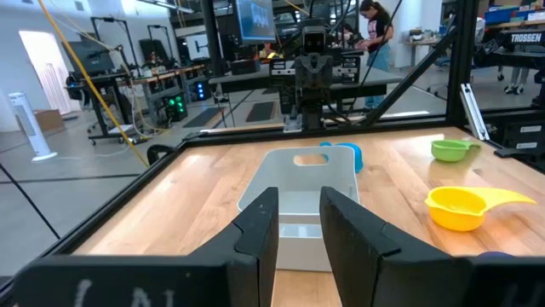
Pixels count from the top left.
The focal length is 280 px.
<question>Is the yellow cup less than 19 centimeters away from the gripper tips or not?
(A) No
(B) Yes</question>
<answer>(A)</answer>
